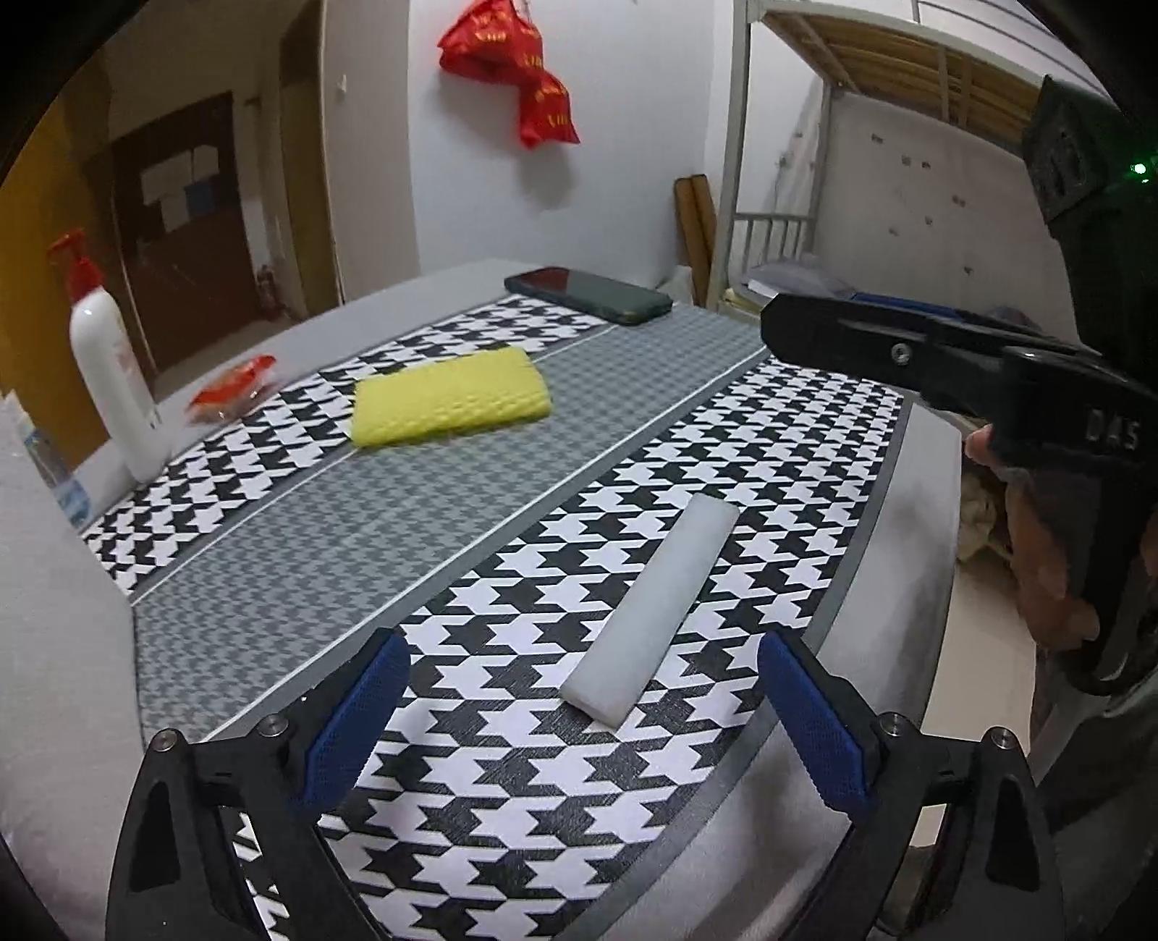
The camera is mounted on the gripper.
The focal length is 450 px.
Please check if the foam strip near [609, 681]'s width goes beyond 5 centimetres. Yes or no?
No.
